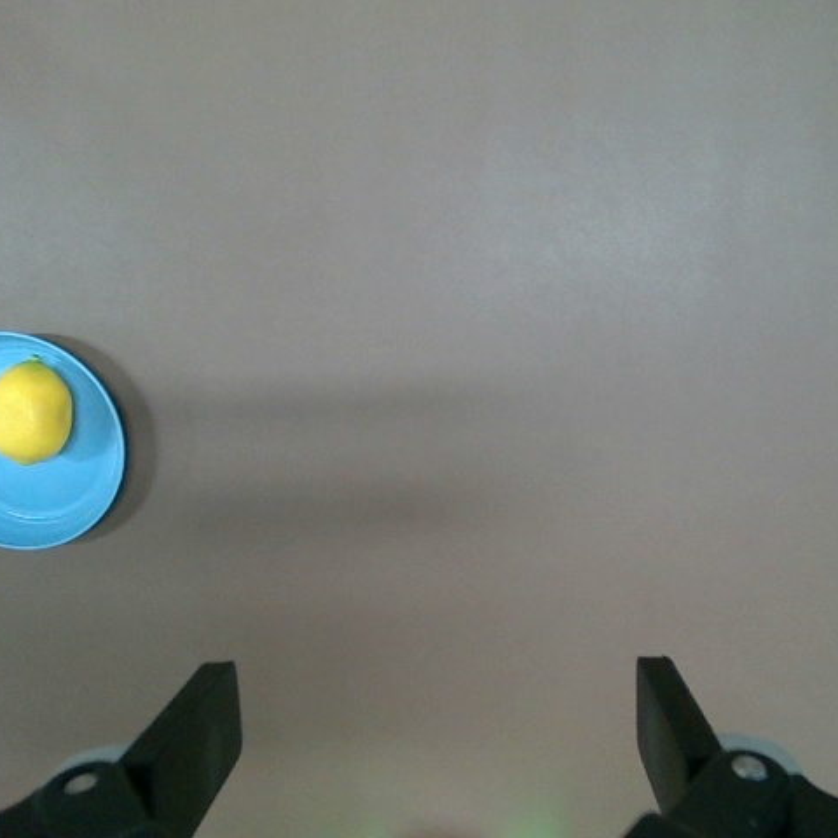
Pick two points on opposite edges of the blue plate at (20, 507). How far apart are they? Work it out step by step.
Real size ≈ 19.5 cm
Opposite edges: (23, 336), (23, 549)
Size in the image = 549 - 336 = 213 px
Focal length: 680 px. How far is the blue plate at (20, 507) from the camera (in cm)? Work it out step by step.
Distance from the camera = focal length × real size / size in the image = 680 × 19.5 / 213 = 62.3 cm
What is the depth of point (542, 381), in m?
0.60
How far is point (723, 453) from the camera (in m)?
0.61
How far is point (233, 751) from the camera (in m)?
0.14
